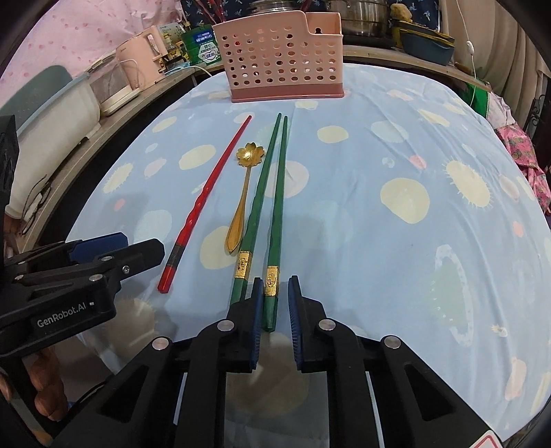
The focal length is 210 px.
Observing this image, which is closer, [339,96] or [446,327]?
[446,327]

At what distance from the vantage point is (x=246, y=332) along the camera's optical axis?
0.076m

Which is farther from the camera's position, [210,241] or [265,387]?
[210,241]

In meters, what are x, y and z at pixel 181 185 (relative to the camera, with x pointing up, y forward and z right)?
(0.047, 0.201, -0.098)

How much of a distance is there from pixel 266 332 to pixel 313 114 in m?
0.247

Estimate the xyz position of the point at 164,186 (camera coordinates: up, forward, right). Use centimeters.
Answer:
(5.0, 20.7, -12.4)

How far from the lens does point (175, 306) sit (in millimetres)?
131

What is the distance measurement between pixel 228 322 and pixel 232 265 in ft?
0.223

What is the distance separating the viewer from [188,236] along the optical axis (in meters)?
0.161

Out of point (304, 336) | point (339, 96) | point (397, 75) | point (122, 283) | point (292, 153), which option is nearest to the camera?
point (304, 336)

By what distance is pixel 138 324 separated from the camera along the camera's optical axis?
0.411ft

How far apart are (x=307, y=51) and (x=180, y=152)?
223mm

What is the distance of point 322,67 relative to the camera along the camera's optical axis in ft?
0.769

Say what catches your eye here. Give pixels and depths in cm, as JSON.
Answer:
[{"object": "light blue tablecloth", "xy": [362, 241], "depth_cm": 13.7}]

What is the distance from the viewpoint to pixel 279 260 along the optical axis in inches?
5.44

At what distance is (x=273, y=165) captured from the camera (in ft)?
0.632

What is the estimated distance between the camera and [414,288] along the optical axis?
0.112m
